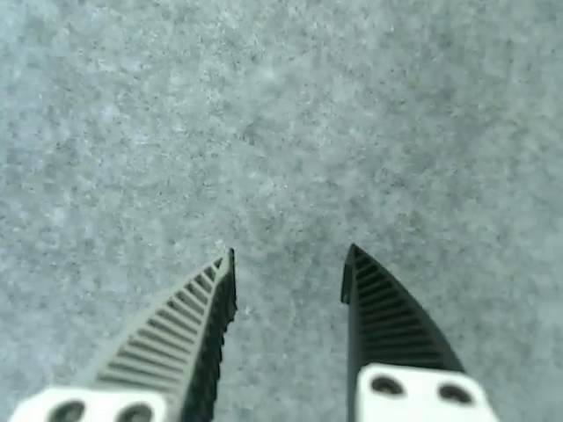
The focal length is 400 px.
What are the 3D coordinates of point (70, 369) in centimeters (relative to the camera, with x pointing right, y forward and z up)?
(-8.3, 15.7, -6.2)

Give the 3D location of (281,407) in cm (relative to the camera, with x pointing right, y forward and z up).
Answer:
(0.1, 16.3, -8.0)

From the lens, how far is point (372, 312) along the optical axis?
0.099m

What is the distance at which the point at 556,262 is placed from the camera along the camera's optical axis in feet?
0.561

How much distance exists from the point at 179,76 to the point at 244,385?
0.126 meters

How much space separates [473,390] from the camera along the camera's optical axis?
0.074 meters

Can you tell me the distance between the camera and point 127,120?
155 mm

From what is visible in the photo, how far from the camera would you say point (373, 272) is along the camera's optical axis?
0.380 ft

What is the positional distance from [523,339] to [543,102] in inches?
4.00

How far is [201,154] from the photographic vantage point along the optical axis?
0.517 ft

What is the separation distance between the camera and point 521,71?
0.168 m

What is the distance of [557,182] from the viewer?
170 millimetres

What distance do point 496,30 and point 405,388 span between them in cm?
15.8

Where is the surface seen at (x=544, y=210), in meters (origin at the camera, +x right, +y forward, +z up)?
(0.112, 0.170, 0.000)

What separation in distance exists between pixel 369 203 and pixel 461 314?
61 mm

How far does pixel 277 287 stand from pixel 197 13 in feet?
0.371

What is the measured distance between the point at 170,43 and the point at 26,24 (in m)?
0.054

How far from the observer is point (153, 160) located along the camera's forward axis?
0.156m
